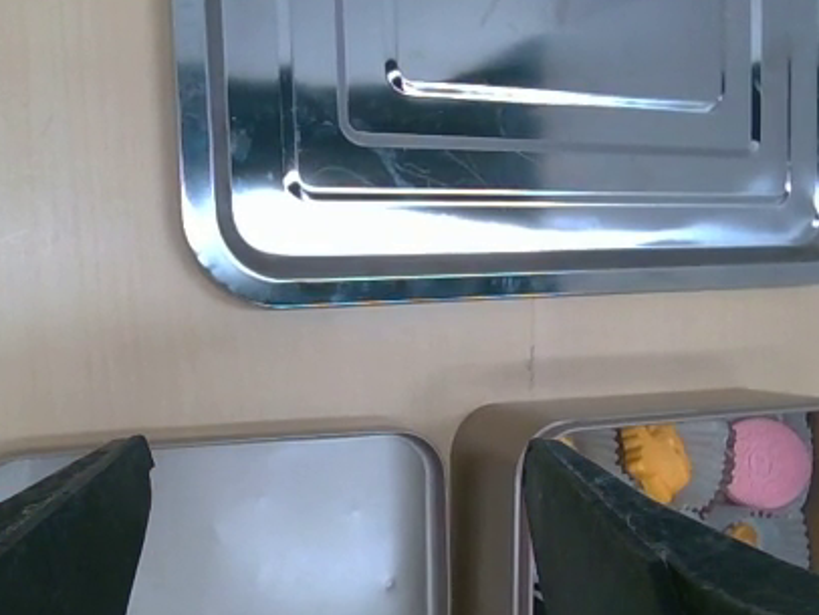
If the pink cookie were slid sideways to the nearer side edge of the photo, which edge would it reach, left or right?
right

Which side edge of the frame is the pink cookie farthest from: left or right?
left

